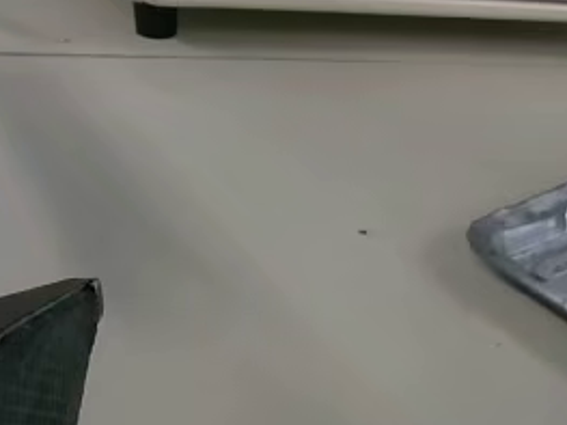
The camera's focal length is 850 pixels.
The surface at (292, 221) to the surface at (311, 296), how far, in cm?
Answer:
4.0cm
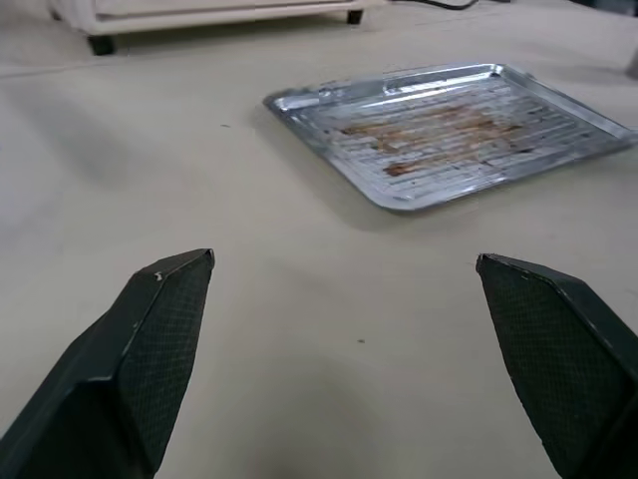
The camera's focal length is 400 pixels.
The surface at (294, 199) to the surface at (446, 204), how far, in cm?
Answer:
8.3cm
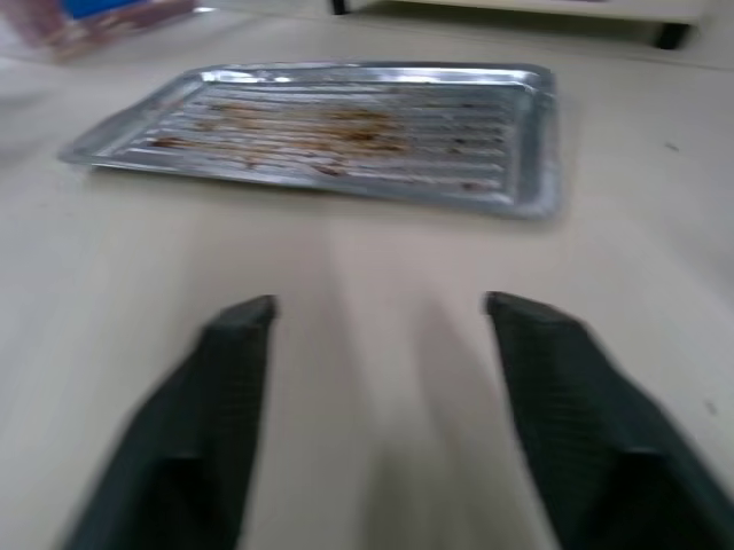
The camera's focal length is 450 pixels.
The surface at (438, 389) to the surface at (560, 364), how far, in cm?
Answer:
5.7cm
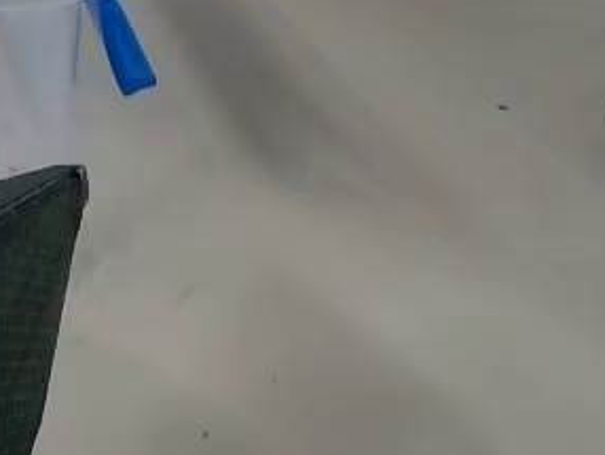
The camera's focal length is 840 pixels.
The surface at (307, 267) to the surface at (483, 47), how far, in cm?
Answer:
14.1cm
